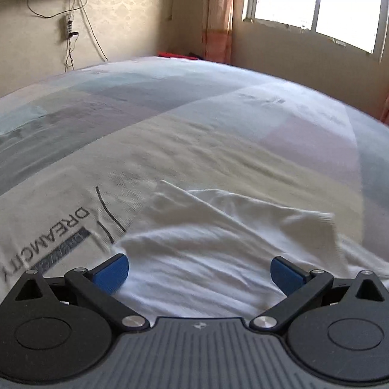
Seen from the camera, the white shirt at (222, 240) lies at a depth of one hundred seventy-eight millimetres.
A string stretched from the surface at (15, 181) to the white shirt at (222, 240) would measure two hundred sixty-two millimetres.
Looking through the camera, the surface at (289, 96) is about six hundred sixty-six millimetres away.
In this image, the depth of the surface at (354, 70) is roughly one thousand four hundred thirty-one millimetres.
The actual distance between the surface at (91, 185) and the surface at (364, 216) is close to three hundred twenty-five millimetres.
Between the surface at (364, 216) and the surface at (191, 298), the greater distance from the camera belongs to the surface at (364, 216).
